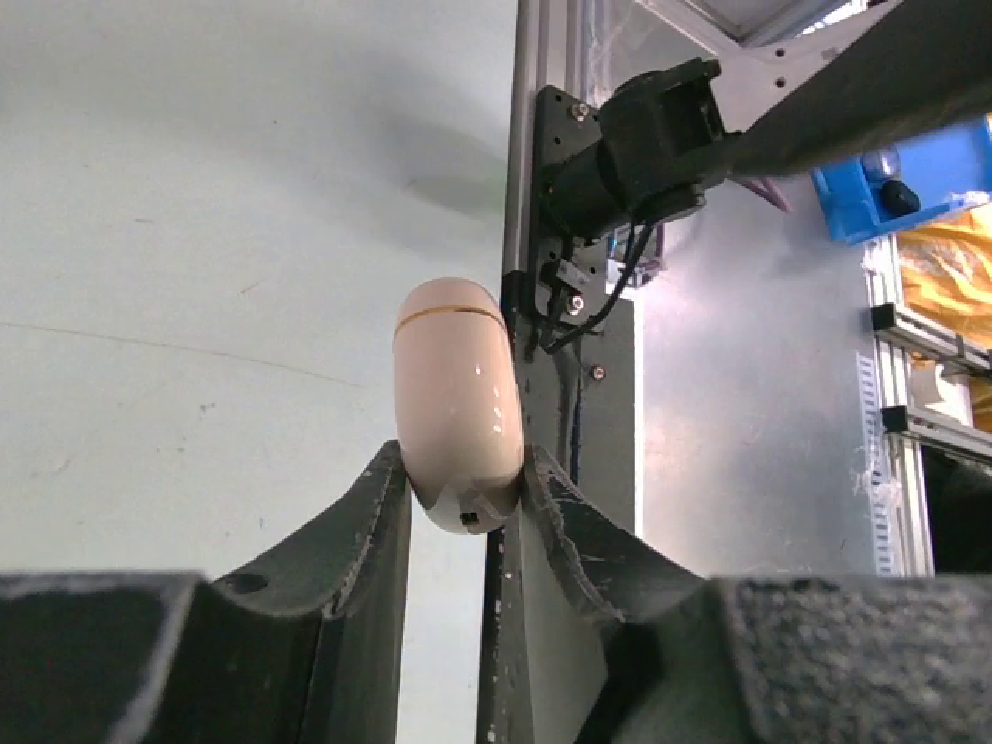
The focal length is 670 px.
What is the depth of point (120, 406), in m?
0.333
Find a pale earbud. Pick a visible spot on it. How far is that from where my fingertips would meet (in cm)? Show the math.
Where the fingertips would meet: pixel (470, 458), depth ≈ 14.9 cm
Pale earbud: pixel (456, 391), depth ≈ 11.1 cm
Forward = object depth - fingertip depth = 11.1 - 14.9 = -3.8 cm
Right of the fingertips ≈ -0.2 cm
Down from the fingertips ≈ -1.6 cm
Distance = sqrt(forward^2 + right^2 + down^2) = sqrt((-3.8)^2 + (-0.2)^2 + (-1.6)^2) = 4.1 cm
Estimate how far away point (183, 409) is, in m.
0.349
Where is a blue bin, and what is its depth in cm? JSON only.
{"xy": [954, 174], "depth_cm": 79.6}
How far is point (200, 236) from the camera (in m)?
0.372
